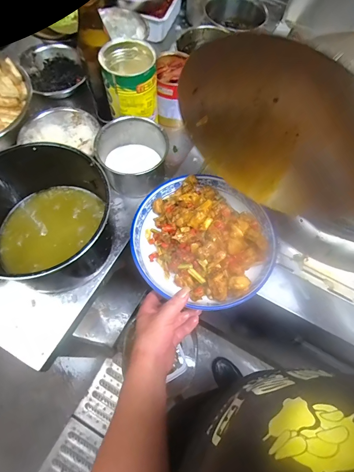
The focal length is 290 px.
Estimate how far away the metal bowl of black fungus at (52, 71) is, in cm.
67.4
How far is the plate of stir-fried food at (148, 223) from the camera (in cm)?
50.1
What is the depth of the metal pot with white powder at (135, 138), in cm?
57.2
